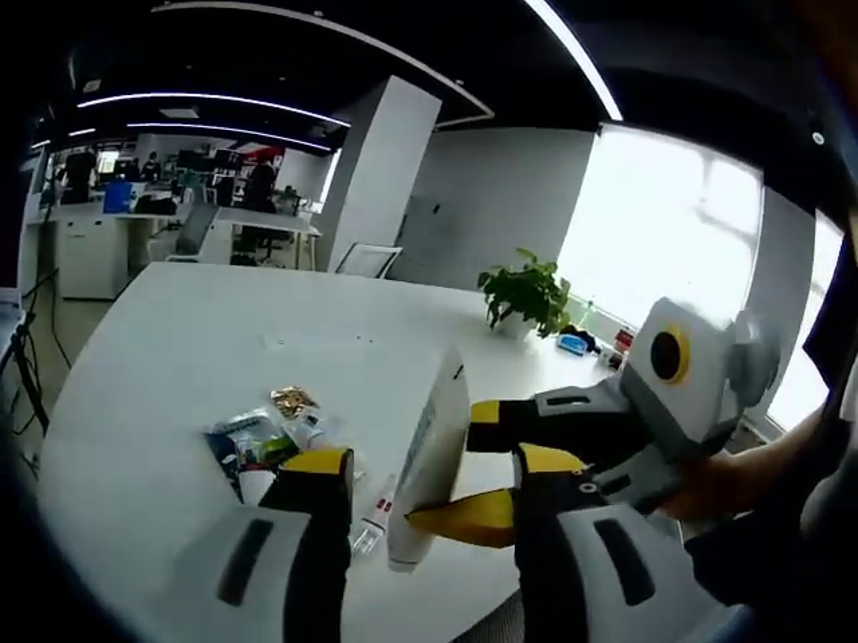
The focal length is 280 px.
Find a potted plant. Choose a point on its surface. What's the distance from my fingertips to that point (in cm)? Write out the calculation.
Where the fingertips would meet: pixel (429, 429), depth ≈ 12.4 cm
Potted plant: pixel (526, 298), depth ≈ 98.0 cm
Forward = object depth - fingertip depth = 98.0 - 12.4 = 85.6 cm
Right of the fingertips ≈ 32.9 cm
Down from the fingertips ≈ -13.0 cm
Straight-line distance = sqrt(forward^2 + right^2 + down^2) = sqrt(85.6^2 + 32.9^2 + (-13.0)^2) = 92.6 cm
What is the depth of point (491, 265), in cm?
292.6
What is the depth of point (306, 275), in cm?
102.2
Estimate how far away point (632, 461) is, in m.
0.098
